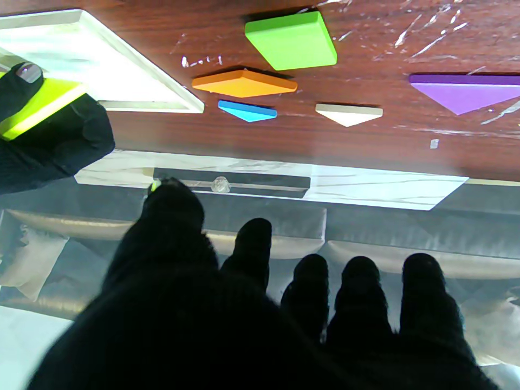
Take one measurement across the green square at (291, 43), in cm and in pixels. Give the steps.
Physical size ≈ 4.9 cm
Opposite edges: (257, 49), (330, 37)
Size in pixels = sqrt((330 - 257)^2 + (49 - 37)^2) = 74 px
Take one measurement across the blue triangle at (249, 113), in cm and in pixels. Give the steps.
Physical size ≈ 6.2 cm
Opposite edges: (218, 107), (273, 118)
Size in pixels = sqrt((273 - 218)^2 + (118 - 107)^2) = 56 px
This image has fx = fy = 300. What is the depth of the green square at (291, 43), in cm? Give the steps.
Depth = focal length * physical size / size in pixels = 300 * 4.9 / 74 = 19.9 cm
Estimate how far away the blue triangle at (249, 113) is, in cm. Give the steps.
Depth = focal length * physical size / size in pixels = 300 * 6.2 / 56 = 33.2 cm
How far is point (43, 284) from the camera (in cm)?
76.3
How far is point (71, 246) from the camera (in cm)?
76.2
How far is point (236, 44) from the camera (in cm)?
21.5
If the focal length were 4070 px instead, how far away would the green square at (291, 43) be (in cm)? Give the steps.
Depth = focal length * physical size / size in pixels = 4070 * 4.9 / 74 = 269.5 cm
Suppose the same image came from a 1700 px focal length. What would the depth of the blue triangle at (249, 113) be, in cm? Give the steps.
Depth = focal length * physical size / size in pixels = 1700 * 6.2 / 56 = 188.2 cm
